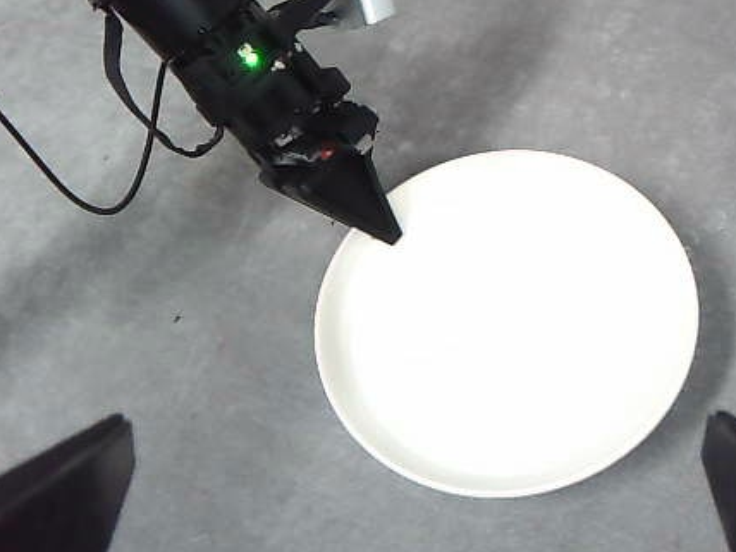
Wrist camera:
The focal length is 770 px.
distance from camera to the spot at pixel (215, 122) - 0.409 m
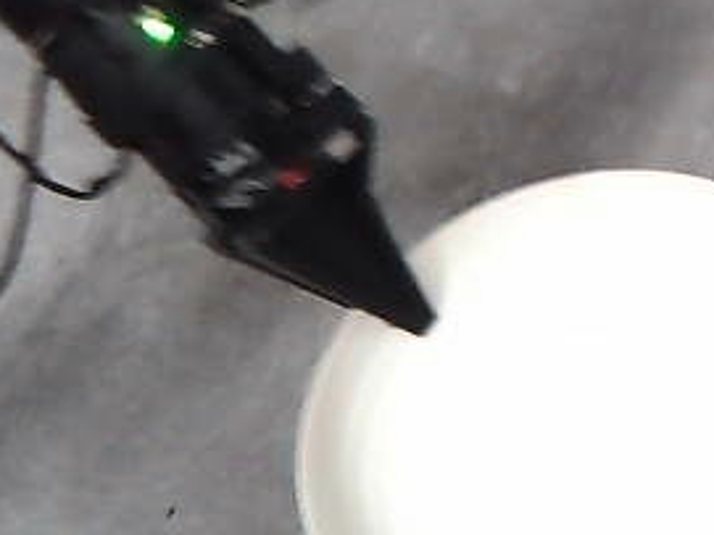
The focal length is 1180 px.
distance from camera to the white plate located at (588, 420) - 0.408 m
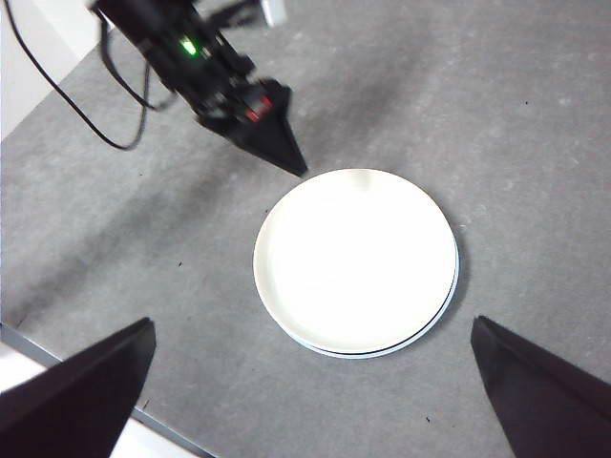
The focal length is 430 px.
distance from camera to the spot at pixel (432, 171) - 0.497 m
